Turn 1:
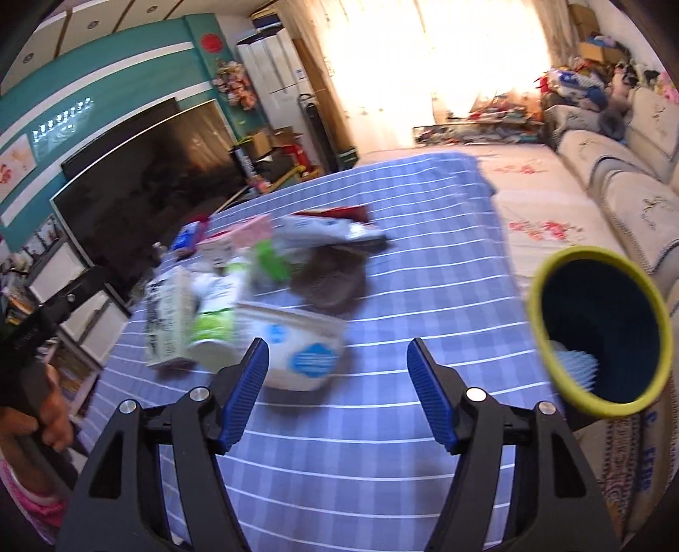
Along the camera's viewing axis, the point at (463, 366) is 168 millimetres out.
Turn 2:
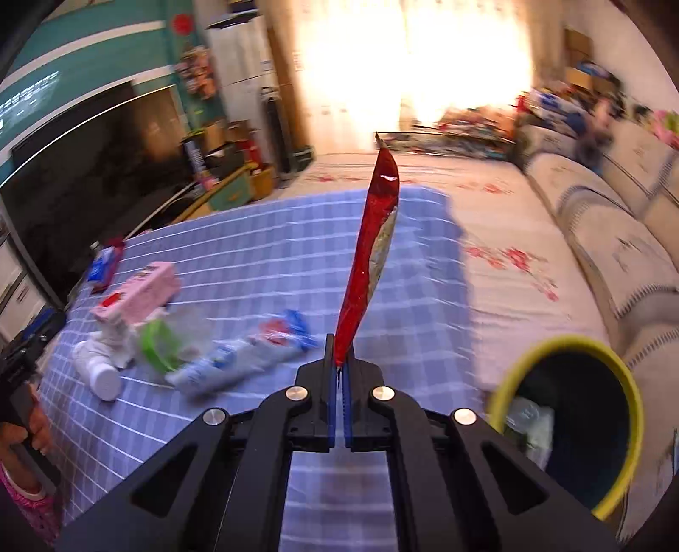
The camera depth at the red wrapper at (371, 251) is 101 millimetres.
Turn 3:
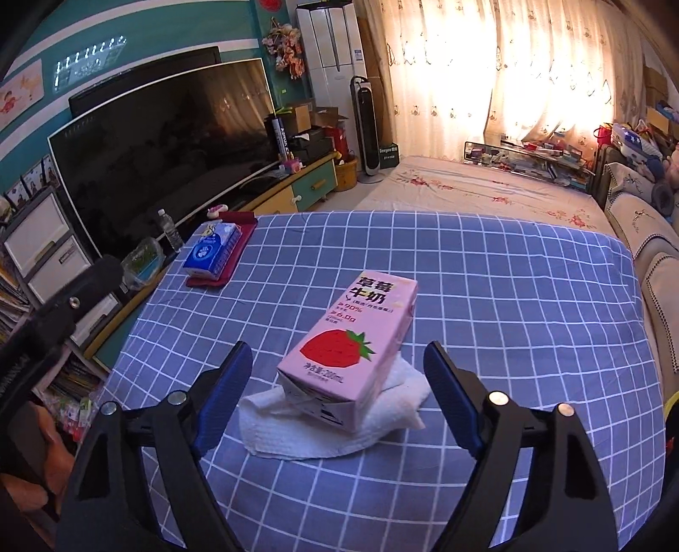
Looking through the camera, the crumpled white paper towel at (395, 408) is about 131 millimetres away.
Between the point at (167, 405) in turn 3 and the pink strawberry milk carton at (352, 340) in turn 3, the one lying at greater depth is the pink strawberry milk carton at (352, 340) in turn 3.
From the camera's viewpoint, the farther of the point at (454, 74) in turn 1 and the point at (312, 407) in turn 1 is the point at (454, 74) in turn 1.
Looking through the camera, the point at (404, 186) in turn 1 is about 384 millimetres away.
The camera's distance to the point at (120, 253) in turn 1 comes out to 1169 millimetres.
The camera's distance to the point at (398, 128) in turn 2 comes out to 2217 millimetres.
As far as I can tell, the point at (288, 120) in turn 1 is 2192 millimetres from the camera.
